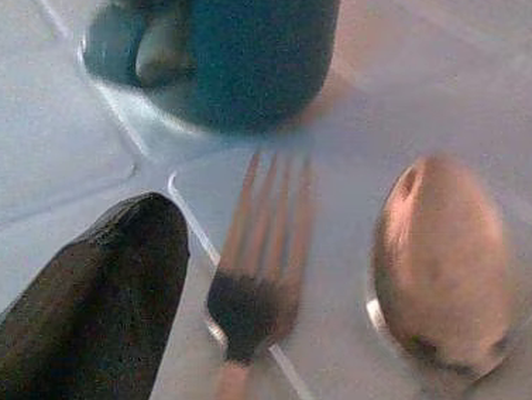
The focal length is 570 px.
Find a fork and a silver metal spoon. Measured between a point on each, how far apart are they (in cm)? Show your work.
Fork: at (257, 283), depth ≈ 14.3 cm
Silver metal spoon: at (439, 249), depth ≈ 14.5 cm
Offset in the image plane ≈ 4.7 cm
Depth offset = 14.5 - 14.3 = 0.2 cm
Distance = √(offset in the image plane² + depth offset²) = √(4.7² + 0.2²) = 4.7 cm
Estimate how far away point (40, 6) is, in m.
0.27
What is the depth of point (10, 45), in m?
0.23
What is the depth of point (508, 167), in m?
0.21
